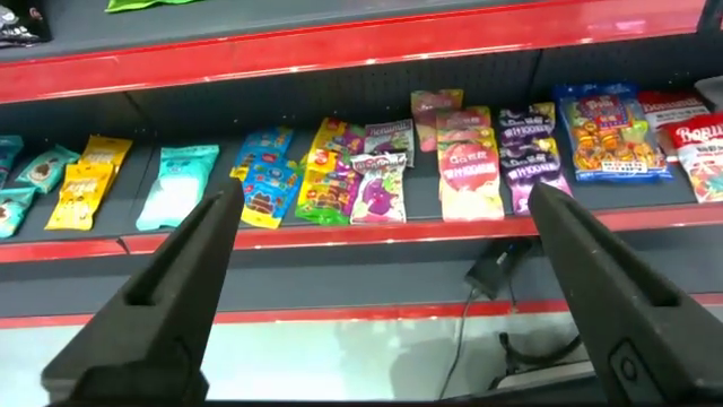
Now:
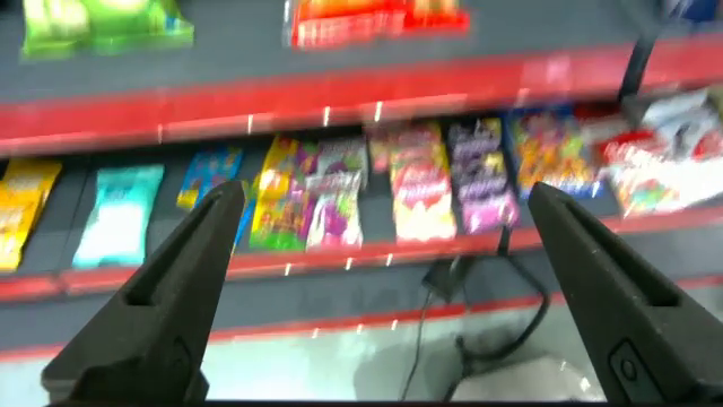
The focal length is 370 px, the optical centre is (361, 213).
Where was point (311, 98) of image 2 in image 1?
[362, 46]
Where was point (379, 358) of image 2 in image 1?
[418, 352]
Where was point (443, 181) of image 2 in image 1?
[491, 163]
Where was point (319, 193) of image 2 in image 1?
[364, 171]
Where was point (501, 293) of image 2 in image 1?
[550, 292]
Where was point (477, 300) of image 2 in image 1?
[524, 297]
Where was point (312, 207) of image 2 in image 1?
[357, 184]
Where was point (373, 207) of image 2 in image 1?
[419, 186]
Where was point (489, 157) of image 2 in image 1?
[541, 142]
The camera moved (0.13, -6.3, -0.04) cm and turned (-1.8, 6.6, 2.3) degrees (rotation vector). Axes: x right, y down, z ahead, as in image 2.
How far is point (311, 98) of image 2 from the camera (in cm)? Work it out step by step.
Match in image 1: (362, 46)
Lens distortion: small
Without the rotation = (362, 46) rotated by (1.8, -6.6, -2.3) degrees = (312, 31)
Parallax in y = 31 - 98 = -67 px
Pixels from centre = 31 - 213 = -182 px
Depth = (focal length * move down - pixels from centre * move ahead) / parallax = (370 * (-6.3) - (-182) * (-0.04)) / (-67) = (-2331 - 7.28) / (-67) = -2338.28 / (-67) = 34.9 cm
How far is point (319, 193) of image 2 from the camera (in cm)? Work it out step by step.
Match in image 1: (364, 171)
Lens distortion: small
Without the rotation = (364, 171) rotated by (1.8, -6.6, -2.3) degrees = (319, 160)
Parallax in y = 160 - 193 = -33 px
Pixels from centre = 160 - 213 = -53 px
Depth = (focal length * move down - pixels from centre * move ahead) / parallax = (370 * (-6.3) - (-53) * (-0.04)) / (-33) = (-2331 - 2.12) / (-33) = -2333.12 / (-33) = 70.7 cm
